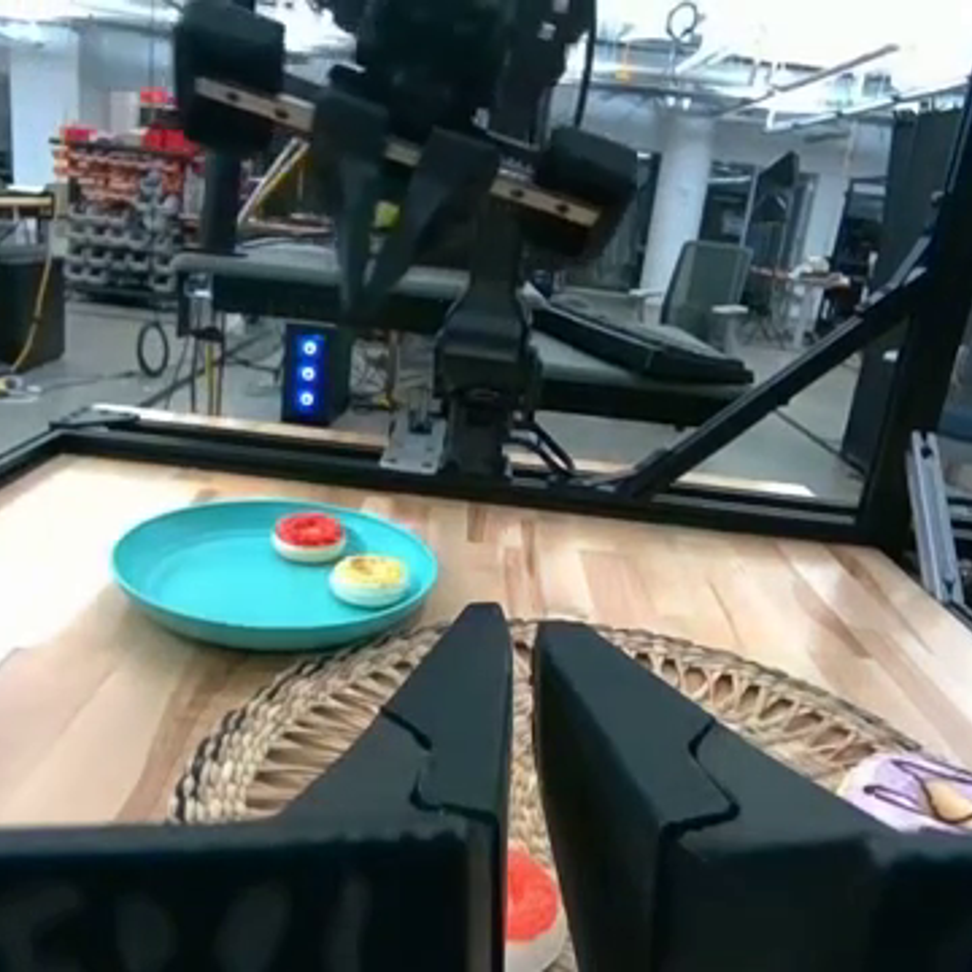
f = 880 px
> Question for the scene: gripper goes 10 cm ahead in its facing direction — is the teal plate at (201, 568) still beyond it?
Yes.
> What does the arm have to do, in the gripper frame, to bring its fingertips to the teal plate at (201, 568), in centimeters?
It's 14.3 cm to the left, 14.0 cm down and 32.4 cm forward.
